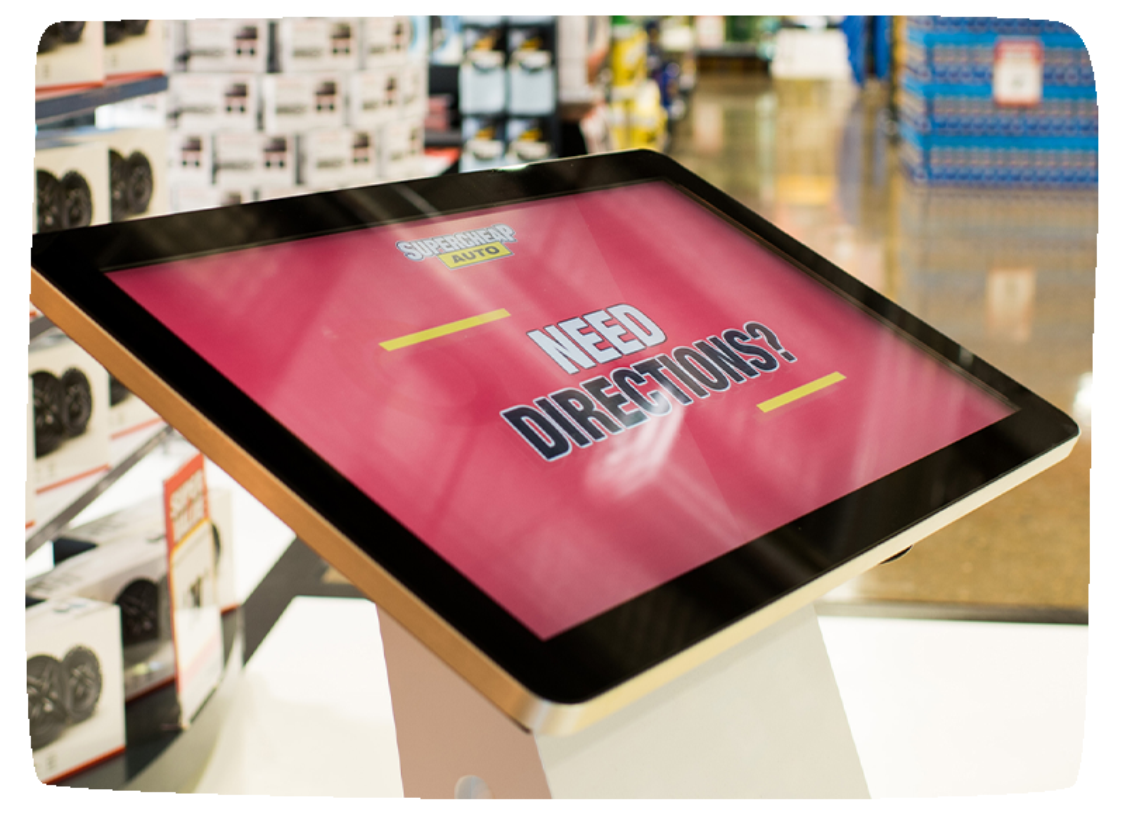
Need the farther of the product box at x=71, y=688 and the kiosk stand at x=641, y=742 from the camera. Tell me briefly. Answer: The farther one is the product box.
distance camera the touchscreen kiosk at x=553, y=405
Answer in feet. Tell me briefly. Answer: 3.8 feet.
